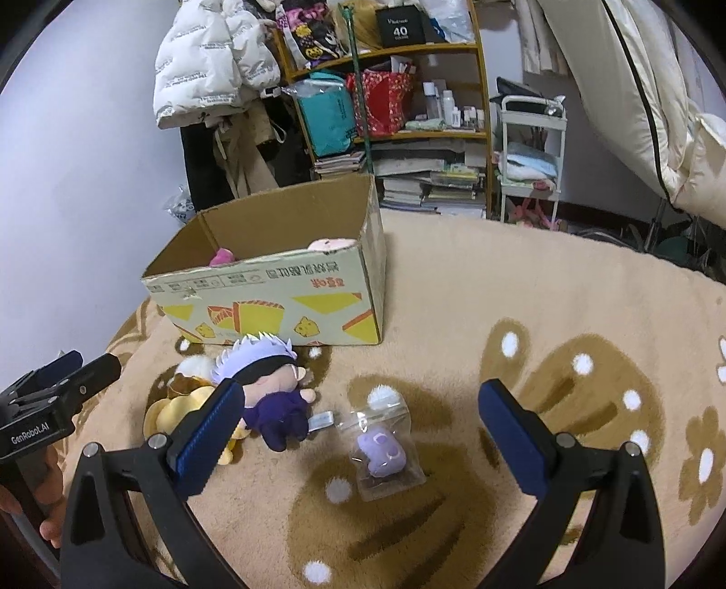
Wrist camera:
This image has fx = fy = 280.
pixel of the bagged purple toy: <381, 453>
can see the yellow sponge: No.
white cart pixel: <531, 154>
